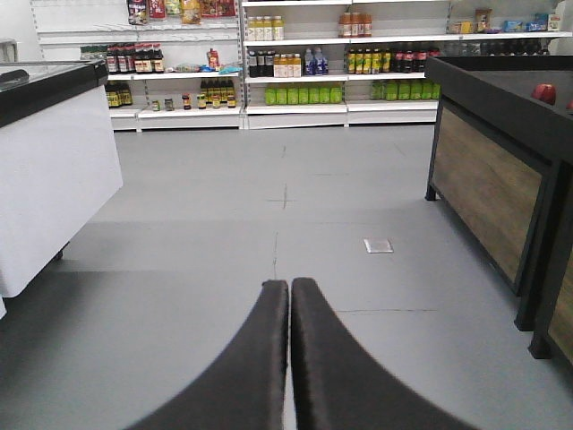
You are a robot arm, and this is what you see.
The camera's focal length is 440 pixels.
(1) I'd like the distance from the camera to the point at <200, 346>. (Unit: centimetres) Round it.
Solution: 147 centimetres, roughly.
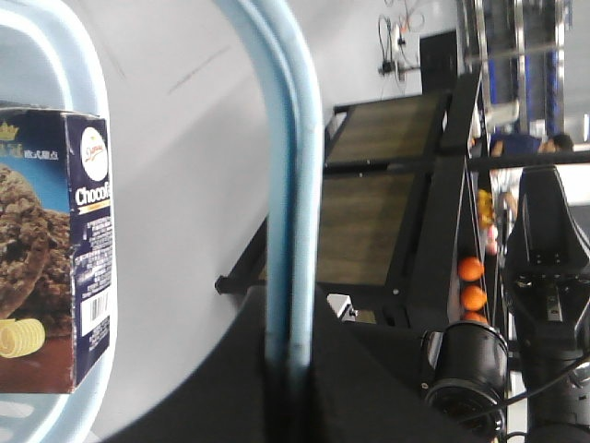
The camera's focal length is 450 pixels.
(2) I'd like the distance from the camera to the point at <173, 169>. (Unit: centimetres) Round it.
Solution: 137 centimetres, roughly.
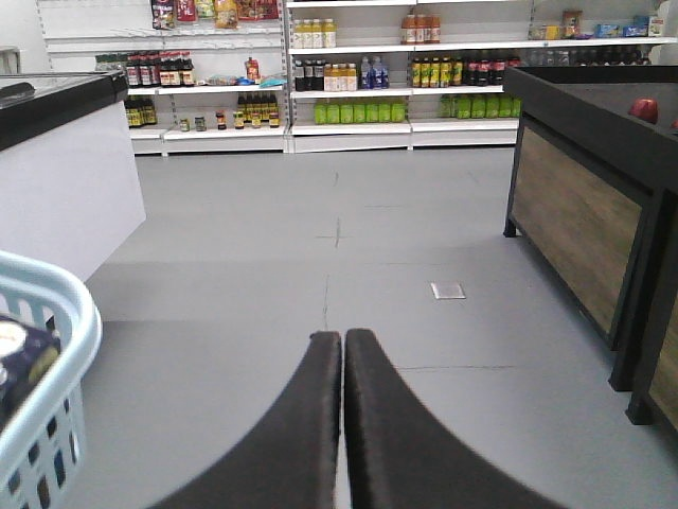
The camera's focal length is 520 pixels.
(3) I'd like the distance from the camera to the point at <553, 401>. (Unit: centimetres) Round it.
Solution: 146 centimetres, roughly.
